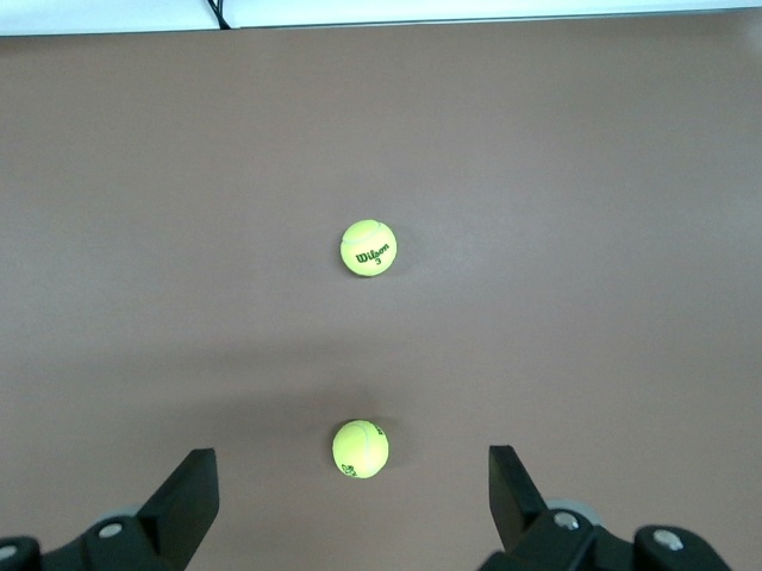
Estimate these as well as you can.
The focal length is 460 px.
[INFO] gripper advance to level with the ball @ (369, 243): 15 in.
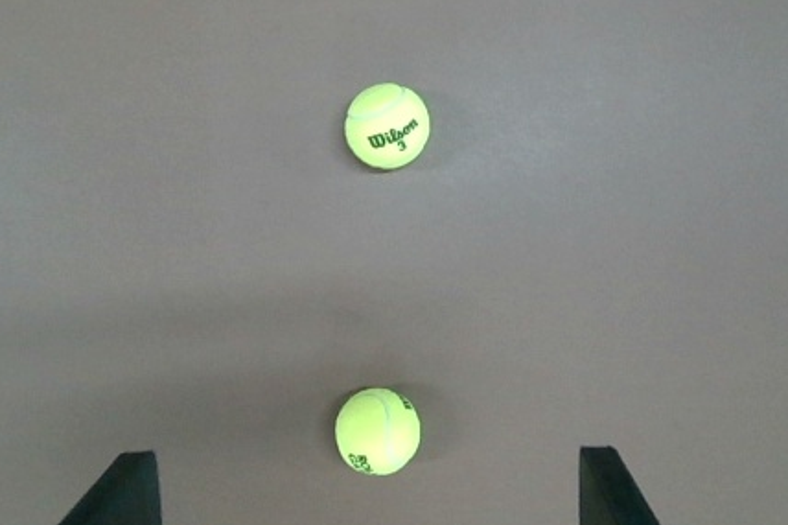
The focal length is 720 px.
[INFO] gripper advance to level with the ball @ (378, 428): 15 in.
